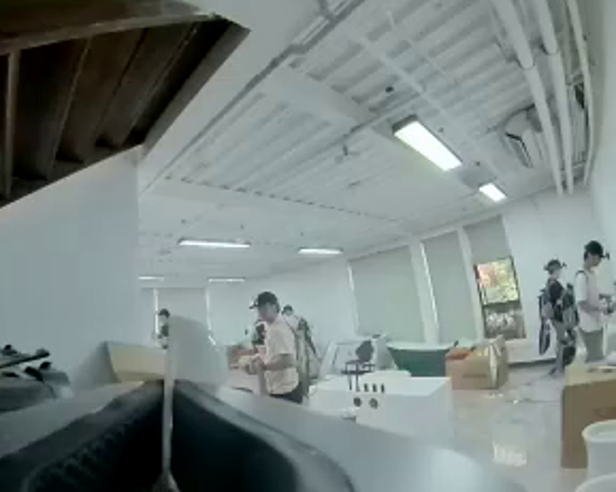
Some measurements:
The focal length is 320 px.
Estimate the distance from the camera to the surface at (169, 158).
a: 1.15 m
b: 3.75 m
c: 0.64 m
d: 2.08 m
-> d
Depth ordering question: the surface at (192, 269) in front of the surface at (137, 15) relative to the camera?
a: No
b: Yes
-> a
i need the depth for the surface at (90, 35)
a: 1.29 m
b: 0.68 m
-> b
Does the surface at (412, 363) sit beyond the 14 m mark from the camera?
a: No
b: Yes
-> a
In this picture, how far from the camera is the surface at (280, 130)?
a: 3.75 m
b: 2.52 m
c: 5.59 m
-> b
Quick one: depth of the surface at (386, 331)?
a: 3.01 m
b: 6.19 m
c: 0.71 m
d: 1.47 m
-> b
